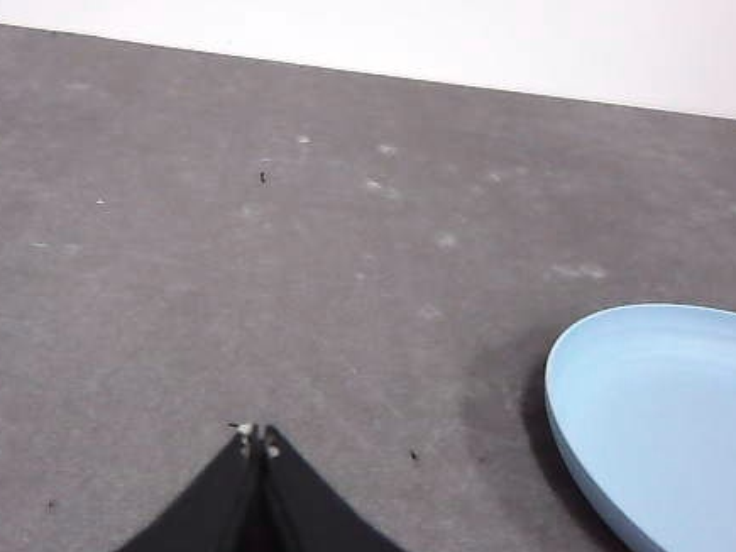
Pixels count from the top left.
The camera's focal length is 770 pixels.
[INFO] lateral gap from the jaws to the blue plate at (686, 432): 186 mm right
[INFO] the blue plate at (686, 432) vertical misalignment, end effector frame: 101 mm down
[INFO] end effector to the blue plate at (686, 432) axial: 179 mm
